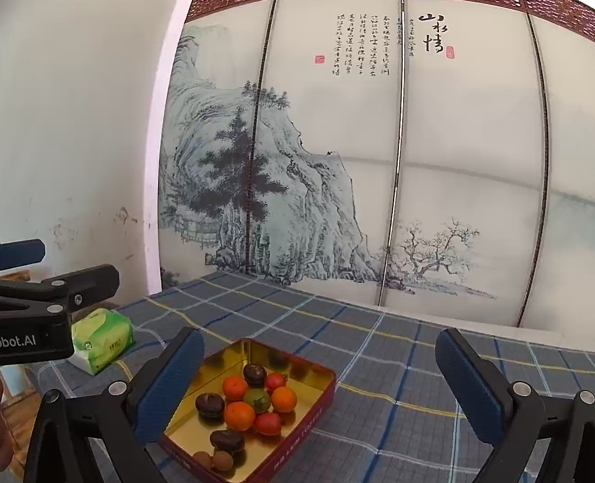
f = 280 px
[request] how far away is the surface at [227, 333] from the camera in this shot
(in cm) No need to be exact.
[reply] 54 centimeters
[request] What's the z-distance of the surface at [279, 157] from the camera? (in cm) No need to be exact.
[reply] 91 centimeters
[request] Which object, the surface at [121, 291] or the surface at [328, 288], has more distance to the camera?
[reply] the surface at [121, 291]
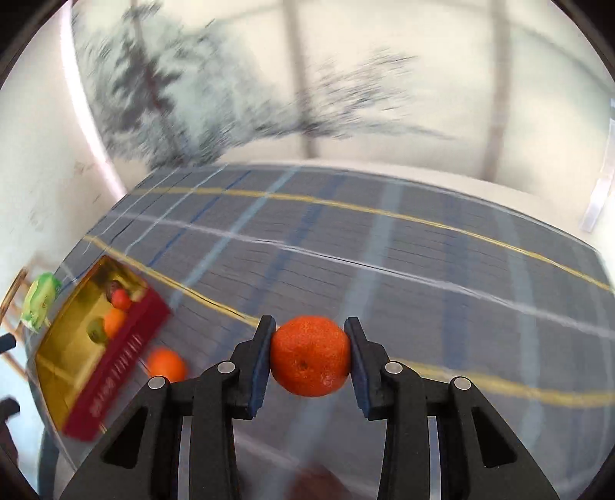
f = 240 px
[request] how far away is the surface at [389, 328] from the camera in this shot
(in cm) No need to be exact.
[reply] 21 centimeters
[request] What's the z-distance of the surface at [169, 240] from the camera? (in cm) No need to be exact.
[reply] 35 centimeters
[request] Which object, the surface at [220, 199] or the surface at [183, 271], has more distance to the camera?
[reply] the surface at [220, 199]
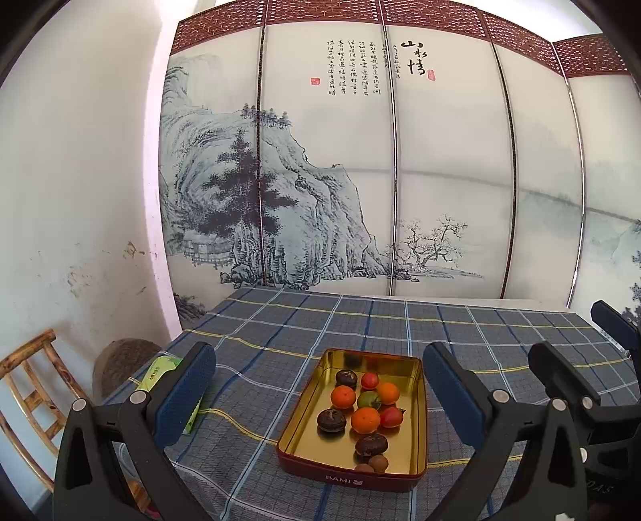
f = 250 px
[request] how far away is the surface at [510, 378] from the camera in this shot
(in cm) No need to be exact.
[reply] 35 centimeters
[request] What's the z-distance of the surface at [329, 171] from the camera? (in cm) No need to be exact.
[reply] 82 centimeters
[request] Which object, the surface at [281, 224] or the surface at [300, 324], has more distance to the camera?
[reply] the surface at [281, 224]
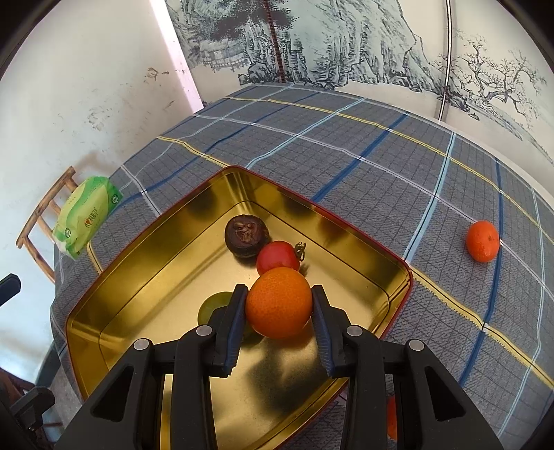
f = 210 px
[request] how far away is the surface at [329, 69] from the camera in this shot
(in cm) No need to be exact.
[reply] 46 centimeters
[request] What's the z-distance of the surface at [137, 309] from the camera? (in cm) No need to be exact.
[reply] 16 centimeters
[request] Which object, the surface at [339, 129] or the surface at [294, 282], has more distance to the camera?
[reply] the surface at [339, 129]
